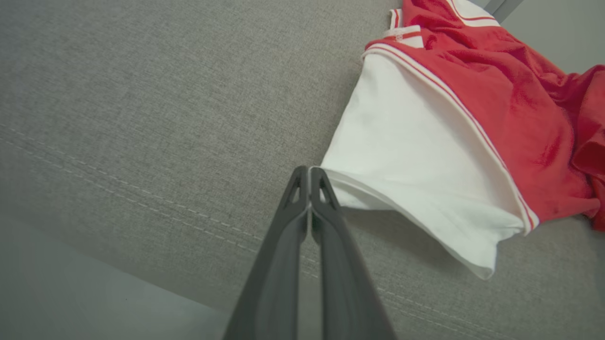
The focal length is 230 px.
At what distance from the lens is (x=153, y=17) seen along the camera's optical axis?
140 millimetres

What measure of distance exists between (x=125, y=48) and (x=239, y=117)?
0.078 metres

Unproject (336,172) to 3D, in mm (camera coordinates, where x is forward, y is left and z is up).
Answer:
(118, -17, -4)

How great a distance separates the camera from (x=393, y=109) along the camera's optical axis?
14.7cm

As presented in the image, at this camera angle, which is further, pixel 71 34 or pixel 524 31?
pixel 524 31

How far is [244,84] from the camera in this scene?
0.451 ft

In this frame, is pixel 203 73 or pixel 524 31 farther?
pixel 524 31

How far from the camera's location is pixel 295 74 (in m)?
0.150

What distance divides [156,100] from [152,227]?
0.068 meters

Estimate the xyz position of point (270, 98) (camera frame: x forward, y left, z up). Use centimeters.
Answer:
(13.8, 1.9, 4.0)

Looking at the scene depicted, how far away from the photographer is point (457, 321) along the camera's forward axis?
0.130 m

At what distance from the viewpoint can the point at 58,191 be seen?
0.110 metres

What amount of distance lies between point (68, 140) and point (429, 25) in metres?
0.276

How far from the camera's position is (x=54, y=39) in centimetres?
12.0

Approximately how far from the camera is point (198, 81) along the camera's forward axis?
13.1 cm

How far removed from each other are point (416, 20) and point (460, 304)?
9.00 inches

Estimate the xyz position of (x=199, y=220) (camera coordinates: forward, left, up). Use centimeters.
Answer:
(11.7, 5.3, -2.9)

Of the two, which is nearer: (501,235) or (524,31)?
(501,235)

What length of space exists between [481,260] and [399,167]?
0.218 feet

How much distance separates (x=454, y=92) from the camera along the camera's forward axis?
5.99 inches

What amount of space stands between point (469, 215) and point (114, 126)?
7.76 inches
